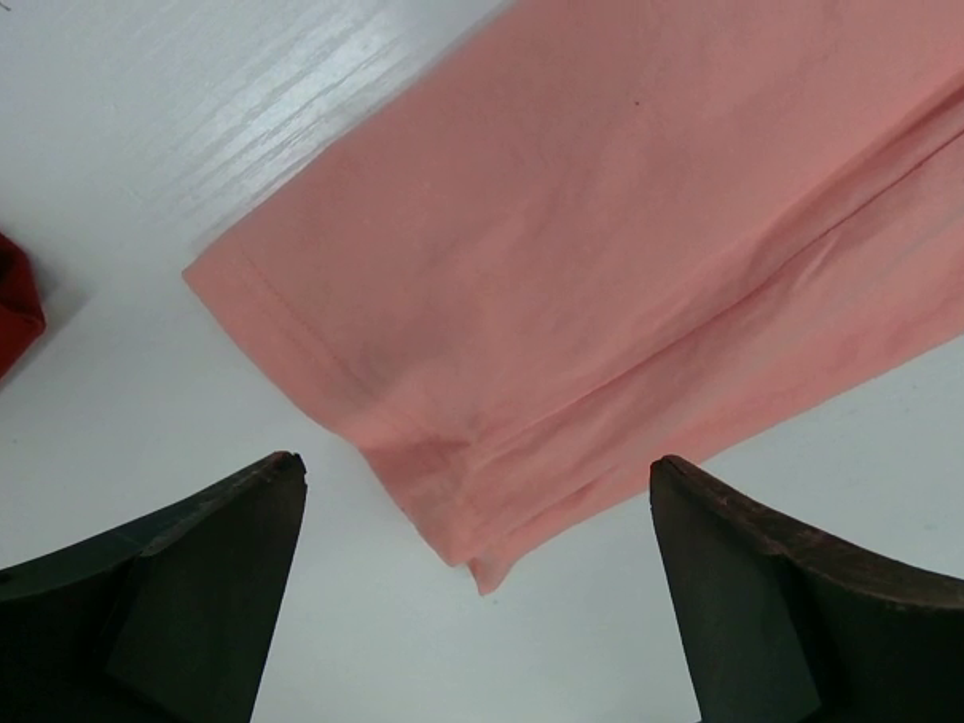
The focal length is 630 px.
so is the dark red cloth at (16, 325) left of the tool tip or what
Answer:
yes
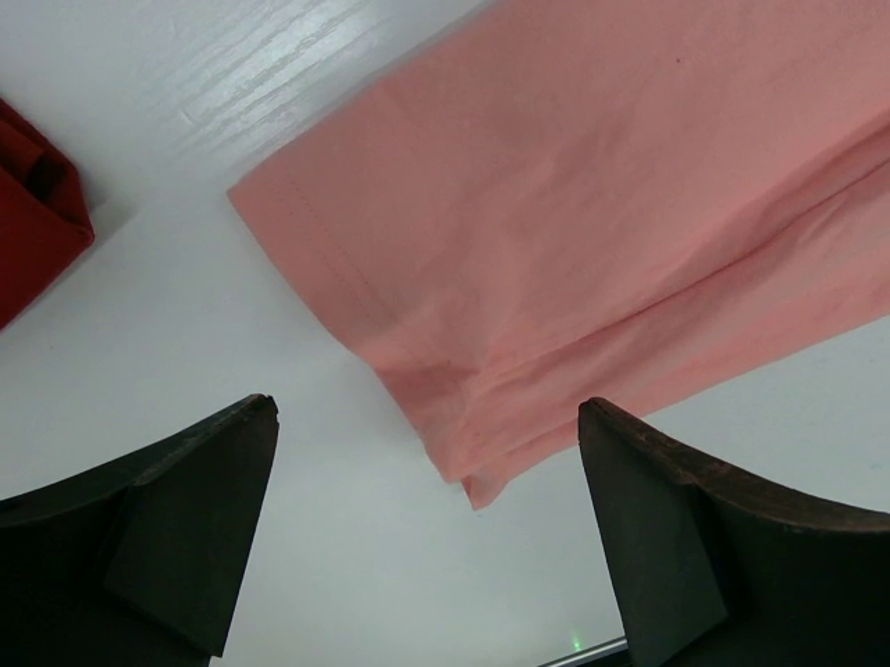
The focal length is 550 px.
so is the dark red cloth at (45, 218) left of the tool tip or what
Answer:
yes
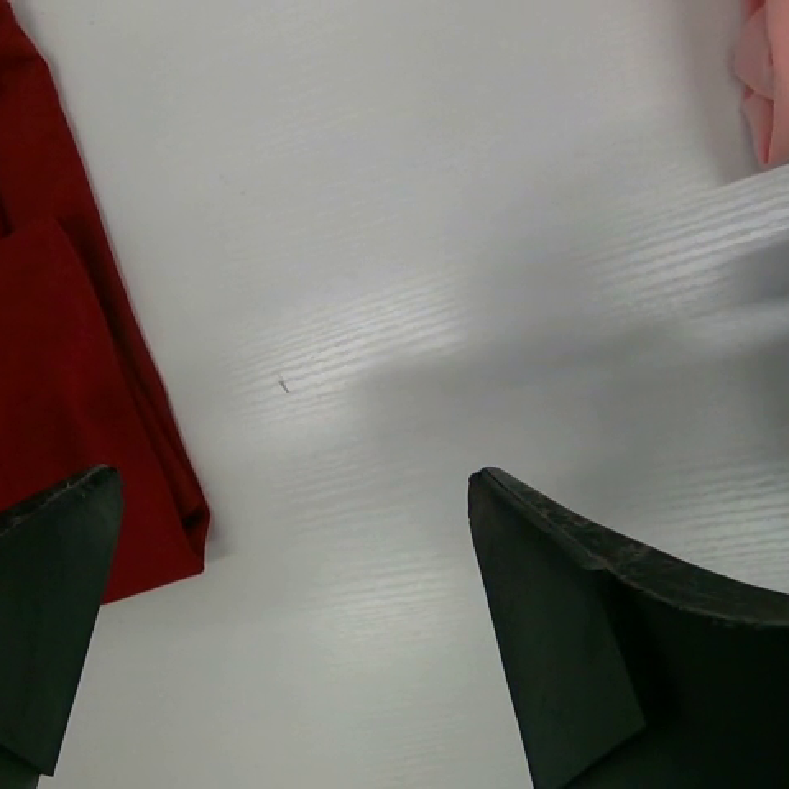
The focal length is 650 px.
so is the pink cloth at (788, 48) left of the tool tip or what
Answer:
no
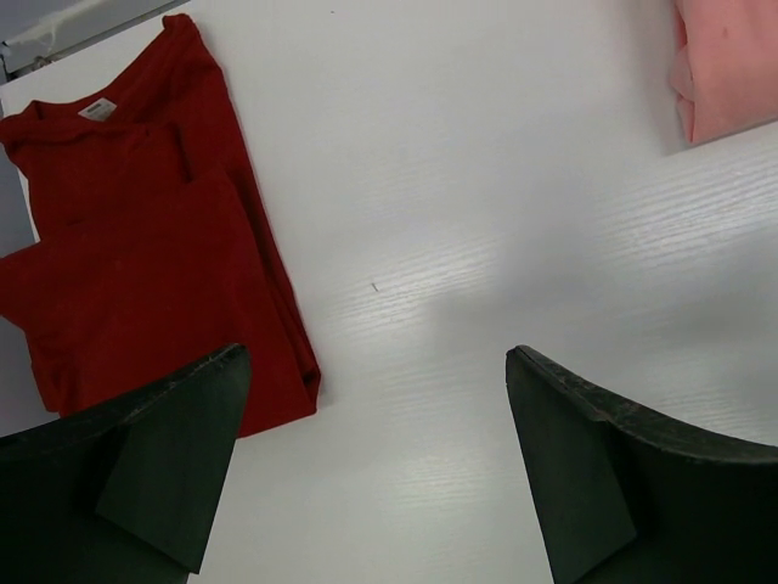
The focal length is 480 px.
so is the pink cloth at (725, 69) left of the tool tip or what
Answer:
no
